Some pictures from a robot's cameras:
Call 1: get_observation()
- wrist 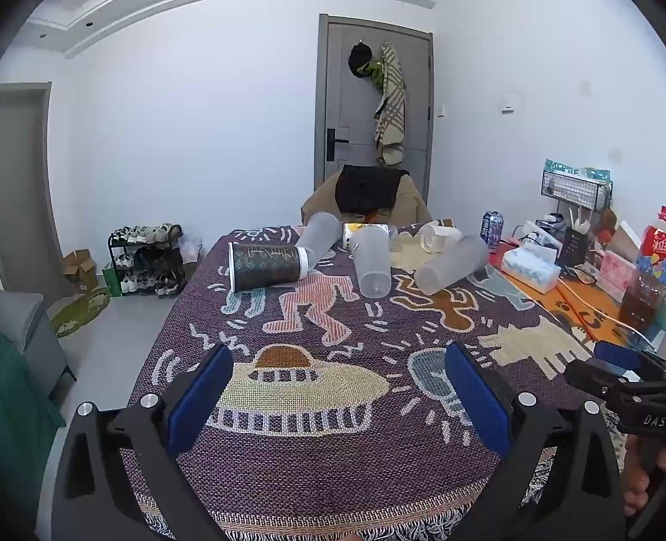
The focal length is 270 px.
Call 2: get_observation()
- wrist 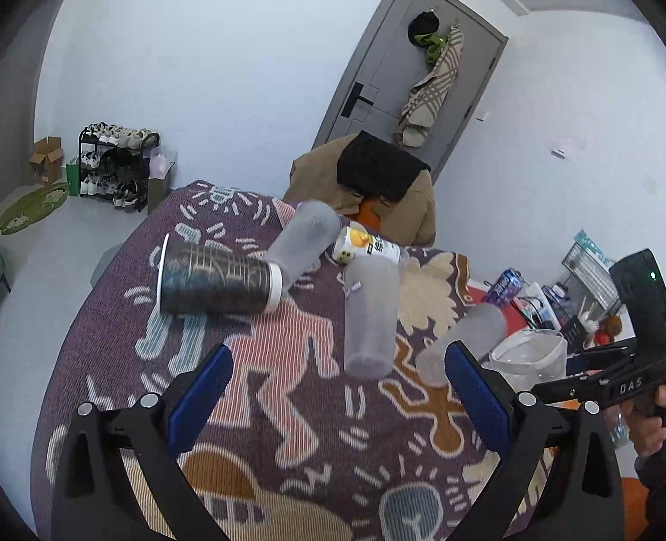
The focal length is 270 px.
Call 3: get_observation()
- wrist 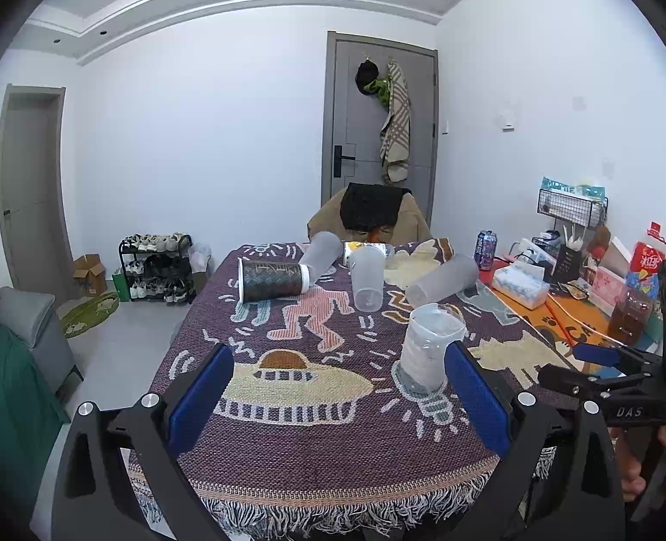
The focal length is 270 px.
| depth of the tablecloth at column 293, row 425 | 0.26 m |
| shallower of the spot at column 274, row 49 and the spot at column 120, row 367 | The spot at column 120, row 367 |
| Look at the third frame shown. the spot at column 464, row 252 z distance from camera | 1.62 m |
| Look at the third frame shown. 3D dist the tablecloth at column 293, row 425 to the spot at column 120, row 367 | 1.56 m |
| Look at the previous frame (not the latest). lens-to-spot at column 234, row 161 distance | 1.56 m |
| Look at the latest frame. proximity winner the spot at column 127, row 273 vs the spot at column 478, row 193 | The spot at column 478, row 193 |
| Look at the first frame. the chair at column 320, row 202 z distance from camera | 1.23 m |
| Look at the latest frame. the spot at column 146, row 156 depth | 1.58 m |
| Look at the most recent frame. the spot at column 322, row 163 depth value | 1.82 m |
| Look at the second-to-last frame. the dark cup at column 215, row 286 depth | 0.25 m |
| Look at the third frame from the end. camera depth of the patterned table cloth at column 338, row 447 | 0.21 m |
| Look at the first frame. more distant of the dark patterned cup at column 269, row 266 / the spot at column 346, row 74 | The spot at column 346, row 74 |
